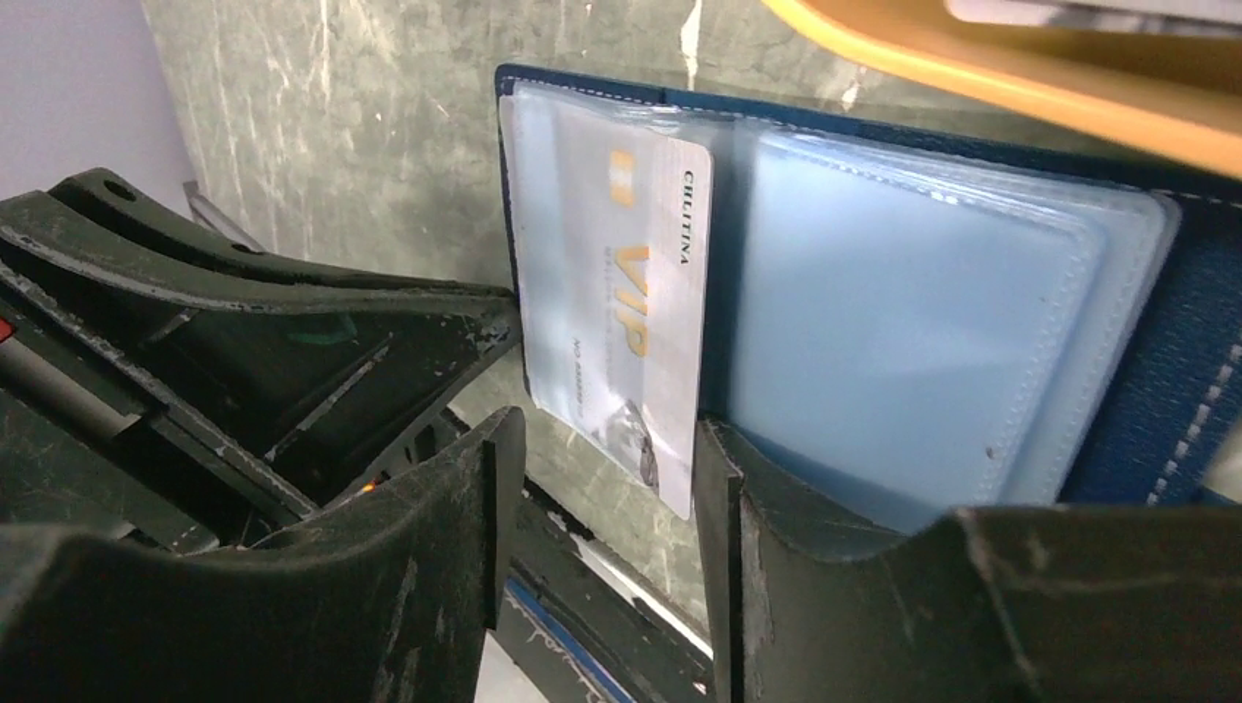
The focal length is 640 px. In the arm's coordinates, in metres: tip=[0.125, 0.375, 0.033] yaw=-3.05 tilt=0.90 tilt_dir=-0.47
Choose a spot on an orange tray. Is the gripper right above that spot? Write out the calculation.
Orange tray: at (1140, 88)
Where the gripper would land: (639, 413)
Gap right in the picture ≈ 0.084 m
Gap up in the picture ≈ 0.078 m
Picture right, in the arm's axes = (cos(yaw), sin(yaw)) = (cos(-3.05), sin(-3.05)) = (-0.996, -0.091)
Picture up, in the arm's axes = (-sin(yaw), cos(yaw)) = (0.091, -0.996)
Move = gap right × picture right + gap up × picture up = 0.084 × (-0.996, -0.091) + 0.078 × (0.091, -0.996) = (-0.077, -0.085) m
Goal = tip + move = (0.125, 0.375) + (-0.077, -0.085) = (0.048, 0.290) m
Distance to move = √((-0.077)² + (-0.085)²) = 0.115 m
Lined up (within 0.02 m)? 0.115 ≥ 0.02, so no
